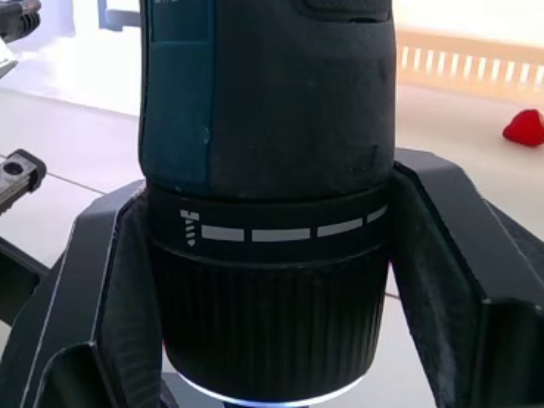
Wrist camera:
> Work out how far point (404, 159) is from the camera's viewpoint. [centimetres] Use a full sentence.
Seen from the camera, point (404, 159) lies at a depth of 9 centimeters.
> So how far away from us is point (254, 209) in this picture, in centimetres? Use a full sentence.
From the lens, point (254, 209) is about 8 centimeters away.
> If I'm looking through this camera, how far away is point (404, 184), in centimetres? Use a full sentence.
Measured from the camera, point (404, 184) is 8 centimeters away.
